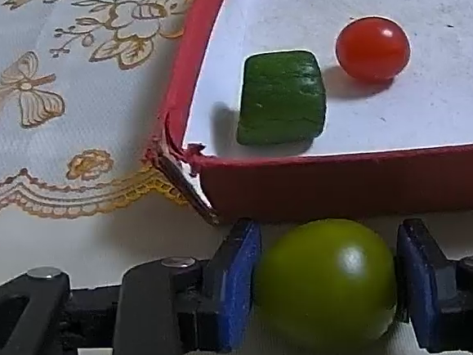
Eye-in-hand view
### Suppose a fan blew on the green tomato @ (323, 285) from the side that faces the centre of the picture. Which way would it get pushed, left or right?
Right.

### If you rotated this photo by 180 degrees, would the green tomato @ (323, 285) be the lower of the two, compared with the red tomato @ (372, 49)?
No.

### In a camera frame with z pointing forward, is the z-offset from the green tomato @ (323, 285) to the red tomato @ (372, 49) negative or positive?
Positive.

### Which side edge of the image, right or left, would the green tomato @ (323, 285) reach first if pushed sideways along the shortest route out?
Right.

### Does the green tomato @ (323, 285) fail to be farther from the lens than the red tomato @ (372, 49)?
Yes.

